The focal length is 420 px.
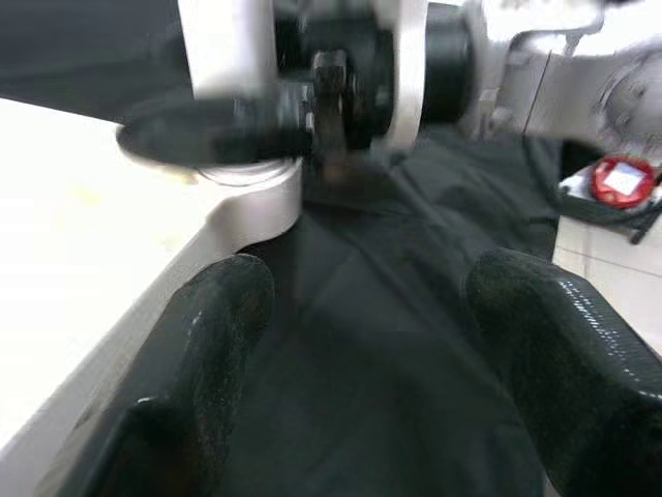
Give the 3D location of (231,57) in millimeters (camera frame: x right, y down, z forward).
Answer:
(-43, -78, 171)

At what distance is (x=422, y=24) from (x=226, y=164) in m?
0.09

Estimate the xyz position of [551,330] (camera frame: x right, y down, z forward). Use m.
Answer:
(0.035, 0.014, 0.068)

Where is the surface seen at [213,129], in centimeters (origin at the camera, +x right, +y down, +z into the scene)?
(-4.5, -4.3, 15.4)

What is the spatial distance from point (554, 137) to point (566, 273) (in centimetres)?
12.8

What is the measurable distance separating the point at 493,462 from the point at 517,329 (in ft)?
0.28

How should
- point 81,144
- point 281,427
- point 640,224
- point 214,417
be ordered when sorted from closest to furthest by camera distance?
1. point 214,417
2. point 281,427
3. point 81,144
4. point 640,224

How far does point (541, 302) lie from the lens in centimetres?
7.1

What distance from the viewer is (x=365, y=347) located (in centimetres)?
16.3

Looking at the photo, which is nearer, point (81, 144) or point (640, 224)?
point (81, 144)

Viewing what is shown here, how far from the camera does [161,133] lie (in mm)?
158

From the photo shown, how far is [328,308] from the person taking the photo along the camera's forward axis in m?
0.18

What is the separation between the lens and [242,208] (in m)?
0.19

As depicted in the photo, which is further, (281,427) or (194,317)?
(281,427)

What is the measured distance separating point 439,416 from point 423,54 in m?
0.13

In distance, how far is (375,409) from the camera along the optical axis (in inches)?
5.70

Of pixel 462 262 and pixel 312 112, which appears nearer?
pixel 312 112

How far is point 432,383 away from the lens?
0.505ft

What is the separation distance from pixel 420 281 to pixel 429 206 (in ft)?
0.18

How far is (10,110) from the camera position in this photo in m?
0.24

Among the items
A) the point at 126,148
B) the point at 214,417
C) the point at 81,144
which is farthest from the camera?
the point at 81,144

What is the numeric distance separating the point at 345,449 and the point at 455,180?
16.7 centimetres

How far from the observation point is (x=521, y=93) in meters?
0.17
